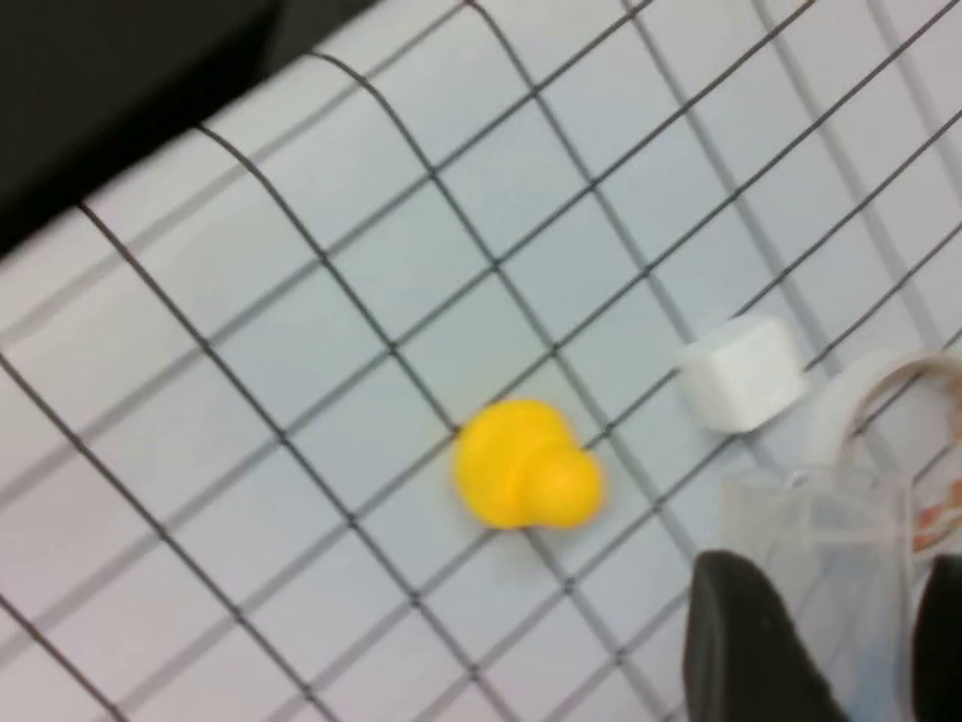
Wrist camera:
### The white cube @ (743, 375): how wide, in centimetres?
5.5 cm

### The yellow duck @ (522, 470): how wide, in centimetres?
6.2 cm

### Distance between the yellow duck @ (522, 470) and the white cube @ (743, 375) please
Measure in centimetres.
12.2 cm

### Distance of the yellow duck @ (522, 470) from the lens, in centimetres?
38.0 cm

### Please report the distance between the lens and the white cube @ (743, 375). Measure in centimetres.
42.7 cm

